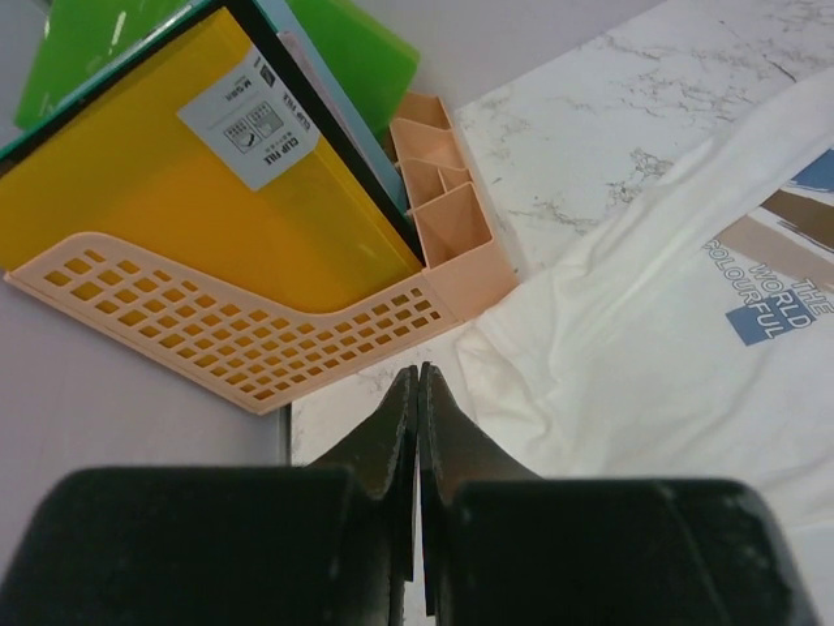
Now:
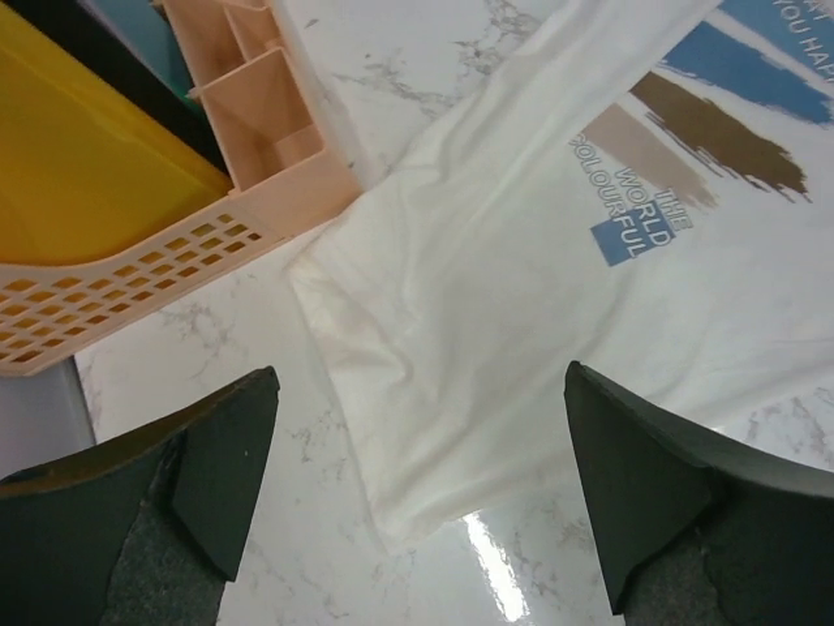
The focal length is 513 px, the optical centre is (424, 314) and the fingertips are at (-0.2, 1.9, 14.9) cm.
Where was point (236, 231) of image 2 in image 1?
[422, 306]
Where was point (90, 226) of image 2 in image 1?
[330, 283]
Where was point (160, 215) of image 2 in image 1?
[373, 285]
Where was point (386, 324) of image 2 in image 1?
[532, 384]
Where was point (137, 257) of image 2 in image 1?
[352, 316]
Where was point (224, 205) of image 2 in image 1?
[417, 279]
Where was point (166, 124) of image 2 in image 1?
[389, 220]
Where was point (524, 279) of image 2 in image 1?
[659, 356]
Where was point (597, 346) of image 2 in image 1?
[730, 418]
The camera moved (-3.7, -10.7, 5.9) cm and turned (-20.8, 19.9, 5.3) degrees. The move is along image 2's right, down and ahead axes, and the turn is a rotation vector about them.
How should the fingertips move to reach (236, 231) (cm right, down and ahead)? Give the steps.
In image 1: (422, 306)
Lens distortion: small
Corrected for the turn = (422, 306) rotated by (20.8, -19.9, -5.3) degrees = (216, 110)
Shift in y = 110 - 231 = -121 px
Pixels from centre = 110 - 314 = -204 px
Depth = (focal length * move down - pixels from centre * move ahead) / shift = (513 * (-10.7) - (-204) * 5.9) / (-121) = (-5489.1 - (-1203.6)) / (-121) = -4285.5 / (-121) = 35.4 cm
Right of the camera = (x - centre x) * depth / focal length = (236 - 424) * 35.4 / 513 = -13.0 cm
Down from the camera = (y - centre y) * depth / focal length = (231 - 314) * 35.4 / 513 = -5.7 cm
From the fingertips = (right, down, depth) - fingertips = (-13.0, -5.7, 35.4) - (-0.2, 1.9, 14.9) = (-12.8, -7.6, 20.5) cm
Between the fingers? no
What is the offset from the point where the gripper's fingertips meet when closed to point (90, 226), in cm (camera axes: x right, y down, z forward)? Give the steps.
In image 1: (330, 283)
Lens distortion: small
Corrected for the turn = (330, 283) rotated by (20.8, -19.9, -5.3) degrees = (88, 82)
Shift in y = 82 - 226 = -144 px
Pixels from centre = 82 - 314 = -232 px
Depth = (focal length * move down - pixels from centre * move ahead) / shift = (513 * (-10.7) - (-232) * 5.9) / (-144) = (-5489.1 - (-1368.8)) / (-144) = -4120.3 / (-144) = 28.6 cm
Right of the camera ≈ -18.9 cm
Down from the camera ≈ -5.0 cm
From the fingertips = (right, down, depth) - fingertips = (-18.9, -5.0, 28.6) - (-0.2, 1.9, 14.9) = (-18.7, -6.9, 13.7) cm
Between the fingers? no
